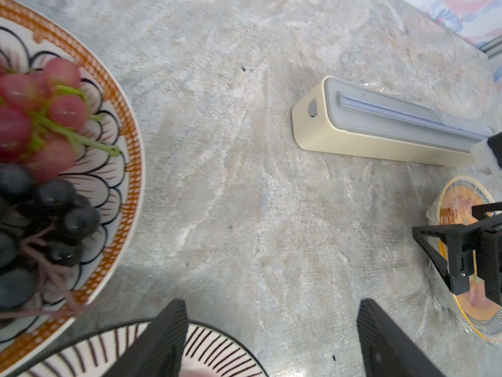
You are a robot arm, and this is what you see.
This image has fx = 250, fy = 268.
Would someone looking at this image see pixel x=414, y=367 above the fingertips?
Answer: No.
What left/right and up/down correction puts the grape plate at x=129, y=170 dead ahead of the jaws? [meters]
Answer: Needs 0.09 metres left and 0.01 metres up to point at the grape plate at x=129, y=170.
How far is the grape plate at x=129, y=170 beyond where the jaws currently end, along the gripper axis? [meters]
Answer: Something like 0.08 metres.
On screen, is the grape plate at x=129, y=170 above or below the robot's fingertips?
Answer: The grape plate at x=129, y=170 appears above the robot's fingertips in the camera image.
